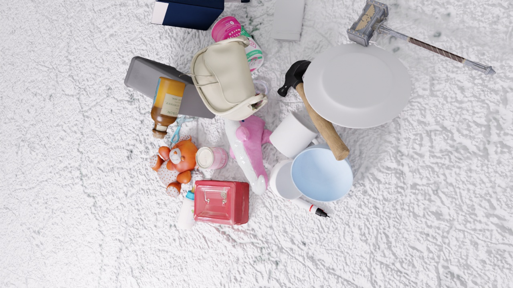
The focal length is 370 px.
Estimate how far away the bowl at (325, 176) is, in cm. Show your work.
Opposite edges: (290, 173), (353, 173)
Physical size ≈ 15.3 cm
Size in pixels = 353 - 290 = 63 px
Distance = focal length * physical size / size in pixels = 370 * 15.3 / 63 = 89.9 cm
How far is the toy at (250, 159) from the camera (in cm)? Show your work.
Opposite edges: (247, 117), (259, 195)
Physical size ≈ 21.6 cm
Size in pixels = sqrt((259 - 247)^2 + (195 - 117)^2) = 79 px
Distance = focal length * physical size / size in pixels = 370 * 21.6 / 79 = 101.2 cm
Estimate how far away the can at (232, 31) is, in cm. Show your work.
Opposite edges: (218, 21), (257, 68)
Physical size ≈ 17.7 cm
Size in pixels = sqrt((257 - 218)^2 + (68 - 21)^2) = 61 px
Distance = focal length * physical size / size in pixels = 370 * 17.7 / 61 = 107.4 cm
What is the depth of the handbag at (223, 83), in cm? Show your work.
Opposite edges: (214, 43), (239, 121)
Physical size ≈ 20.7 cm
Size in pixels = sqrt((239 - 214)^2 + (121 - 43)^2) = 82 px
Distance = focal length * physical size / size in pixels = 370 * 20.7 / 82 = 93.4 cm
